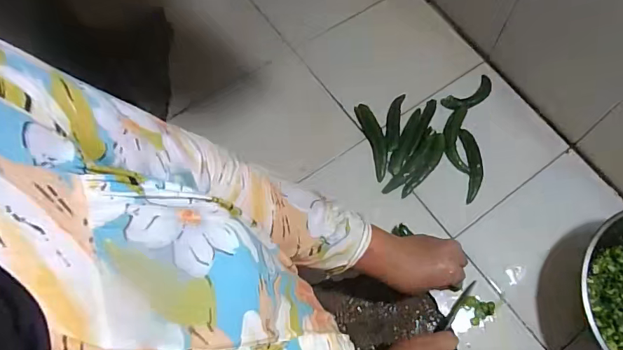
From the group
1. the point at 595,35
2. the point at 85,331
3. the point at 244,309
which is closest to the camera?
the point at 85,331

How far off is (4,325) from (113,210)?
82 mm

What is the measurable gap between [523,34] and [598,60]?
0.12m

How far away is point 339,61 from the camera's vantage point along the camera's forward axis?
0.78 metres

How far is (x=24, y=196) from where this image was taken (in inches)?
7.95

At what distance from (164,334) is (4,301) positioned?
0.07m

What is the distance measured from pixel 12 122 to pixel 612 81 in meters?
0.73

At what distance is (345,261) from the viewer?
44.1 centimetres

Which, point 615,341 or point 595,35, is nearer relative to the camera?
point 615,341

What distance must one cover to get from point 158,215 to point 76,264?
5.0 centimetres

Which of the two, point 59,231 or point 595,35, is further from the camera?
point 595,35

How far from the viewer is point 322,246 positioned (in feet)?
1.40

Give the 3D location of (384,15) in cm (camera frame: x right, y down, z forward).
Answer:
(13.2, -27.7, 74.3)

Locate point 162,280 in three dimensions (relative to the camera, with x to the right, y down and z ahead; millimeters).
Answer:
(-76, 56, 227)

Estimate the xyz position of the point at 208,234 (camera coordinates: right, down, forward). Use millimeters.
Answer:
(-60, 36, 259)

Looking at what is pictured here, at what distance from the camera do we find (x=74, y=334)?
7.29 inches

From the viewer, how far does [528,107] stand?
63.5cm

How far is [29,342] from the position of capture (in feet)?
0.52

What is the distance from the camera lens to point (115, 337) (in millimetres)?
198

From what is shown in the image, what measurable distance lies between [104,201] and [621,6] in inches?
25.55

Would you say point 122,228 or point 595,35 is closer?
point 122,228

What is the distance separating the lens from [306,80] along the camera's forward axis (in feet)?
2.35

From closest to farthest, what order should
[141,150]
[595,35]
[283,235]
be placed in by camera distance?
1. [141,150]
2. [283,235]
3. [595,35]
